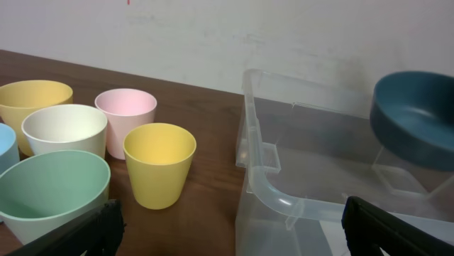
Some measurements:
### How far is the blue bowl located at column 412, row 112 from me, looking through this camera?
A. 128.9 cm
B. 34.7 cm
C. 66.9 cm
B

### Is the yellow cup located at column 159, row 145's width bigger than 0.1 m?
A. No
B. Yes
A

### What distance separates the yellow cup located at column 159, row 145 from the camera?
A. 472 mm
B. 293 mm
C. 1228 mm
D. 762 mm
B

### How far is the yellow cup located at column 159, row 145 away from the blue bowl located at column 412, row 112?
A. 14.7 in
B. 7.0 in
A

